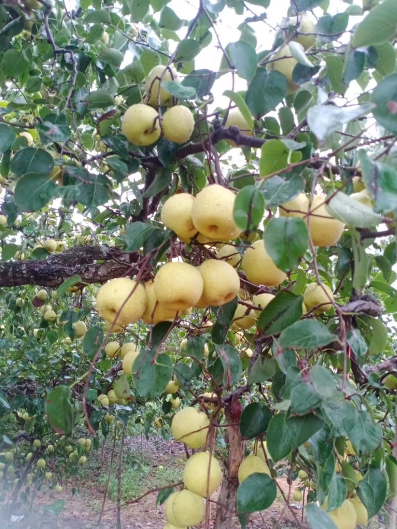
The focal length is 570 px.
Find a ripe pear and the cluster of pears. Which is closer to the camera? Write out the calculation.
Ripe pear: pixel (215, 213), depth ≈ 81.2 cm
Cluster of pears: pixel (150, 116), depth ≈ 95.7 cm
Compare the depths: 81.2 < 95.7
Closer: ripe pear
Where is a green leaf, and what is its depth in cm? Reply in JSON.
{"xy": [333, 118], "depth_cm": 67.4}
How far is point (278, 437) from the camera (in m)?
0.871
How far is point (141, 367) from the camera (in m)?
0.906
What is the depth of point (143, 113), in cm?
95.5
